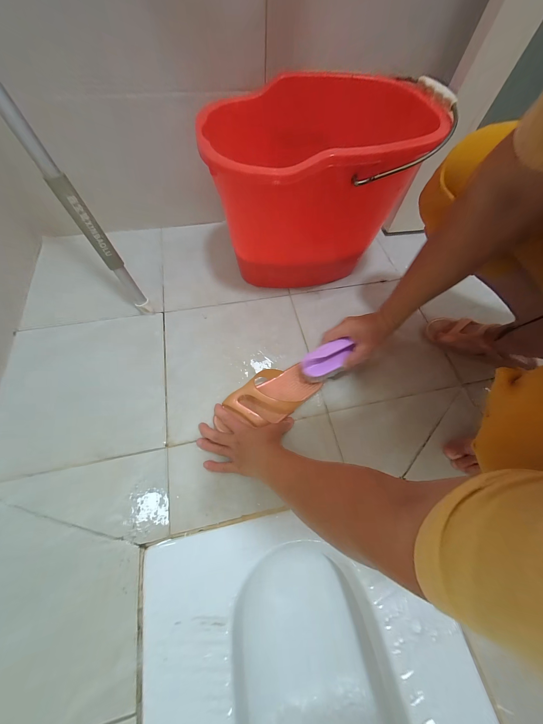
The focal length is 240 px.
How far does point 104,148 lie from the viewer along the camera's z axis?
1.928 ft

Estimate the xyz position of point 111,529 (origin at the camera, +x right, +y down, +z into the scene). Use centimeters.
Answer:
(-24.8, 25.9, 37.3)

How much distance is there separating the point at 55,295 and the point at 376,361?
737mm

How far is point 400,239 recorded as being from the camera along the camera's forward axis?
710 mm

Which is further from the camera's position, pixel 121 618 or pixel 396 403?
pixel 396 403

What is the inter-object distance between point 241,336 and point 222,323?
0.057 metres

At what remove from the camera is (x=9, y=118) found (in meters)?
0.301

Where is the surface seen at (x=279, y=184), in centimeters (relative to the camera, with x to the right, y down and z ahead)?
(1.2, -25.2, 34.2)

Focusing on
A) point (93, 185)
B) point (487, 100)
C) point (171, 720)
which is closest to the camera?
point (171, 720)

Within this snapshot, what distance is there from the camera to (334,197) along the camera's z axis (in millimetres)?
380

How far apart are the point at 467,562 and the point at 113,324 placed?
64.3 cm

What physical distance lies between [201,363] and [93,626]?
406mm

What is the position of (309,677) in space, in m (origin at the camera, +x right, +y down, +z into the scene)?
(0.064, 0.538, 0.410)

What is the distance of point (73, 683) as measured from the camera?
30.0 cm

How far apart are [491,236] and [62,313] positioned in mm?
768

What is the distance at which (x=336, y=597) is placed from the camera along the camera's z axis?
45.4 centimetres

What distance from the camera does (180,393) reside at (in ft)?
1.535

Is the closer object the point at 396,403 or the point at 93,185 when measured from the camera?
the point at 396,403

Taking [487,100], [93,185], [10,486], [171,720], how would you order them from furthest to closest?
[93,185] → [487,100] → [10,486] → [171,720]

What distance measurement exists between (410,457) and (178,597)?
0.424 meters

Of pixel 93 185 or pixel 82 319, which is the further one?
pixel 93 185

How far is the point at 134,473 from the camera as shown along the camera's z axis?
1.345 ft

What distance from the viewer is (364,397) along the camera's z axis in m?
0.484
